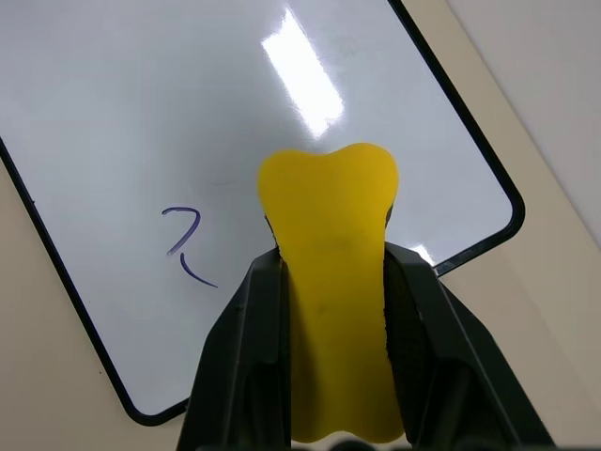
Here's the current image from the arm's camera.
- distance from camera to the yellow eraser at x=331, y=282 (centimetres): 8.0
- distance camera to point x=350, y=382 (centimetres): 7.9
- nearer item, point x=543, y=41 vs point x=341, y=362: point x=341, y=362
- point x=416, y=41 depth from viewpoint (centimetres): 16.5
- depth to point x=18, y=140 (centimetres): 17.5
- camera depth of point x=534, y=178 (centimetres): 16.3
- point x=221, y=126 depth (centimetres): 16.9
